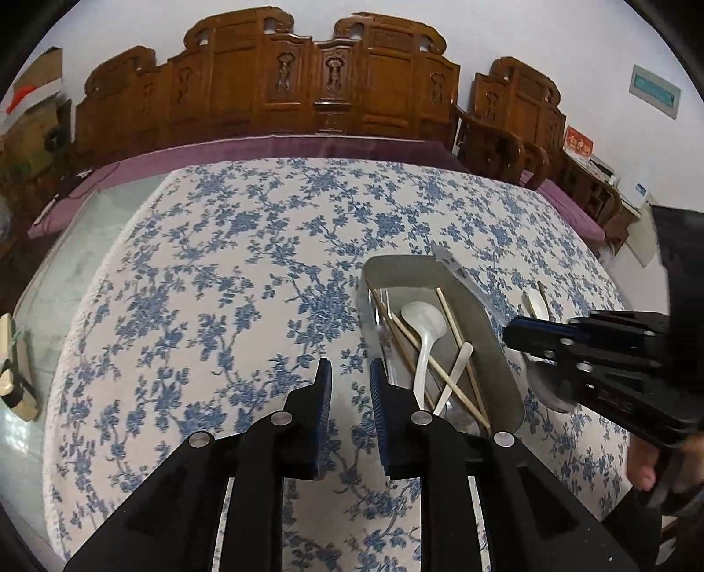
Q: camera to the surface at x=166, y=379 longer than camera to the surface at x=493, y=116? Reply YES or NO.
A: NO
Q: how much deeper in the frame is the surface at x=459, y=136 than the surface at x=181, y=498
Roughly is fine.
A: Close to 97 cm.
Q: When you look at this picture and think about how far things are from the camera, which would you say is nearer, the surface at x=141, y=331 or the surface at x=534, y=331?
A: Should be the surface at x=534, y=331.
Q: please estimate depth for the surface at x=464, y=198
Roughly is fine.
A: Depth: 53 cm.
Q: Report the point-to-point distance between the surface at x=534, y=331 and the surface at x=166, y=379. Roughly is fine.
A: About 32 cm apart.
